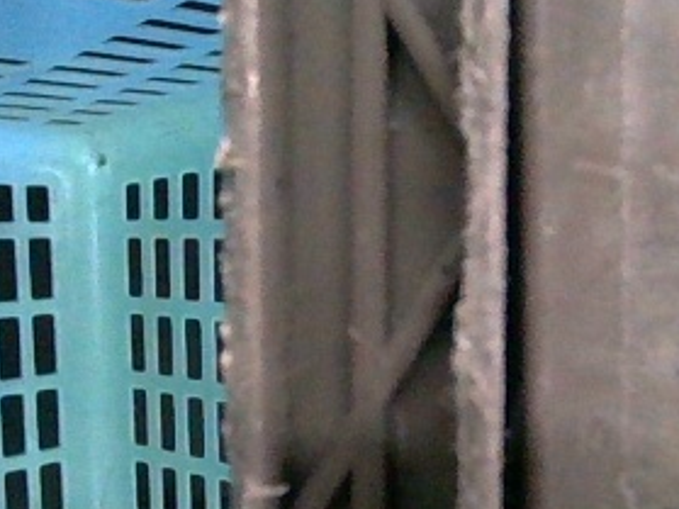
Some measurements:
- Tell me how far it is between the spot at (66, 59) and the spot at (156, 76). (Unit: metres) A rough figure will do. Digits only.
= 0.03
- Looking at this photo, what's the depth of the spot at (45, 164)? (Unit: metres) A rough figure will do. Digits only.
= 0.34
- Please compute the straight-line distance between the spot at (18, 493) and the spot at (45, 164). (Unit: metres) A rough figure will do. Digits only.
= 0.11
